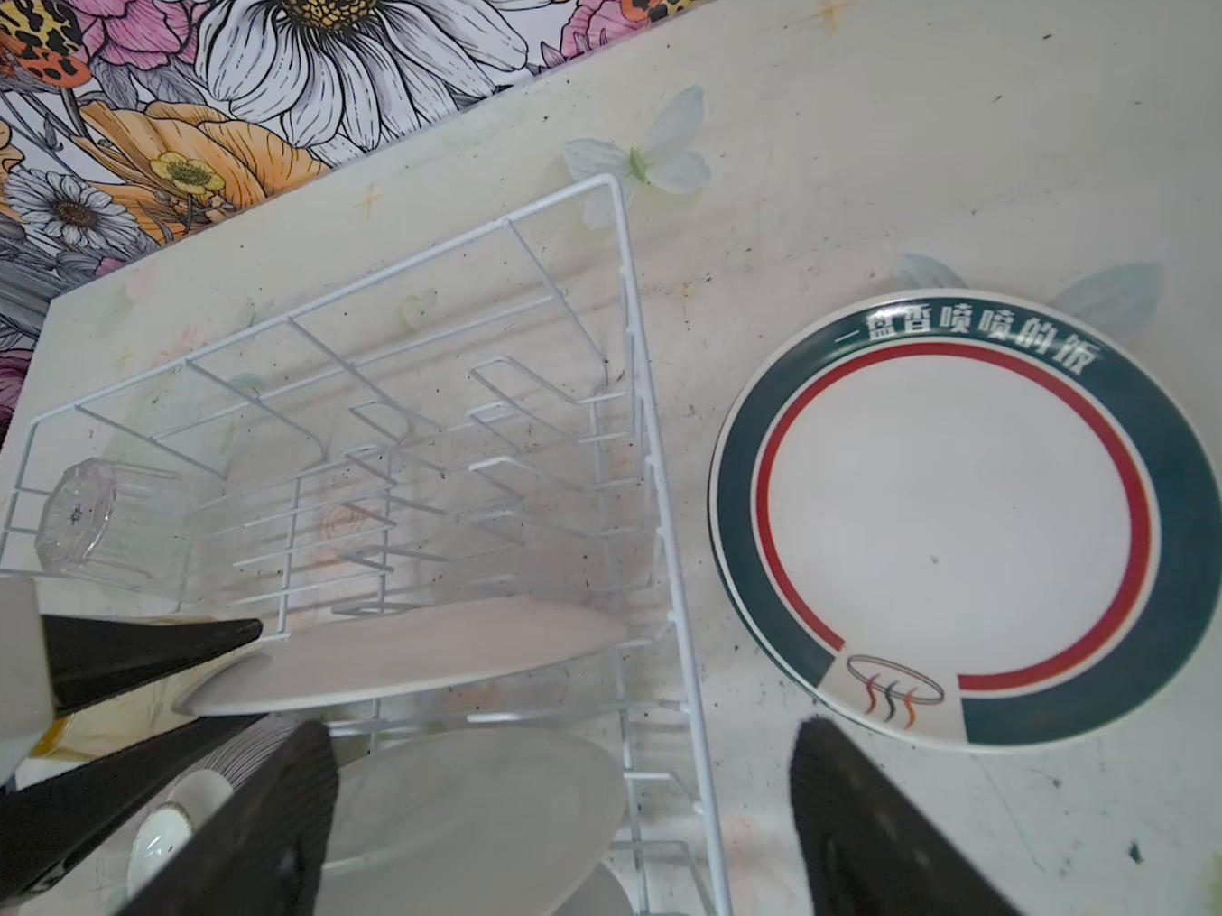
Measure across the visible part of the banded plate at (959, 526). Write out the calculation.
Actual size ≈ 17.6 cm
Edges: (966, 291), (966, 749)
Size in pixels = 749 - 291 = 458 px
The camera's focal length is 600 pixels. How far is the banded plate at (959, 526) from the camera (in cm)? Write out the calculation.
Depth = focal length × actual size / size in pixels = 600 × 17.6 / 458 = 23.1 cm
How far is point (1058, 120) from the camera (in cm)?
30.3
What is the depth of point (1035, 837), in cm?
22.3
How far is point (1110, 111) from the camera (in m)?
0.29
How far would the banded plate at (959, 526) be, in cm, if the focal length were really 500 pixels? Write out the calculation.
Depth = focal length × actual size / size in pixels = 500 × 17.6 / 458 = 19.2 cm
